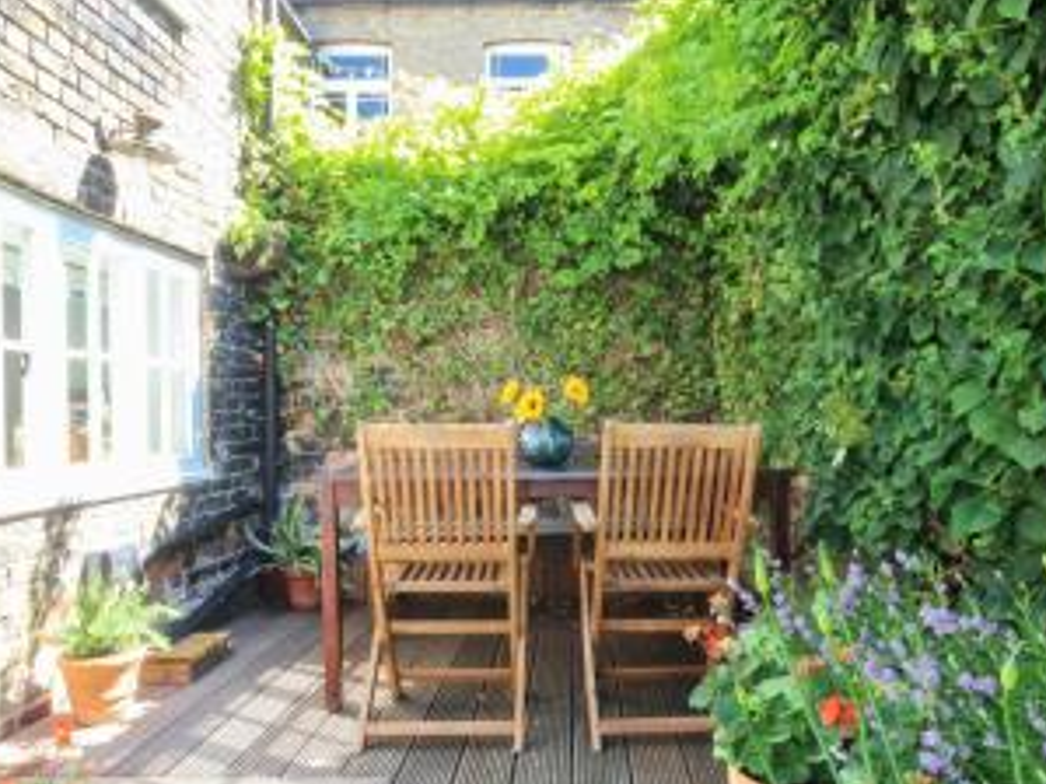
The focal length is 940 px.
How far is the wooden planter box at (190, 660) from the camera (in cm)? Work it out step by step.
Opposite edges: (139, 680), (231, 641)
True size ~ 39.7 cm
Apparent size = sqrt((231 - 139)**2 + (680 - 641)**2) = 100 px
Distance from the camera = focal length * true size / apparent size = 940 * 39.7 / 100 = 373.2 cm
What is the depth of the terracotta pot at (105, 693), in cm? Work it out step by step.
Opposite edges: (59, 675), (140, 675)
True size ~ 27.9 cm
Apparent size = 140 - 59 = 81 px
Distance from the camera = focal length * true size / apparent size = 940 * 27.9 / 81 = 323.8 cm
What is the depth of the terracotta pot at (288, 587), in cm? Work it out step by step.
Opposite edges: (259, 585), (320, 594)
True size ~ 33.6 cm
Apparent size = sqrt((320 - 259)**2 + (594 - 585)**2) = 62 px
Distance from the camera = focal length * true size / apparent size = 940 * 33.6 / 62 = 509.4 cm
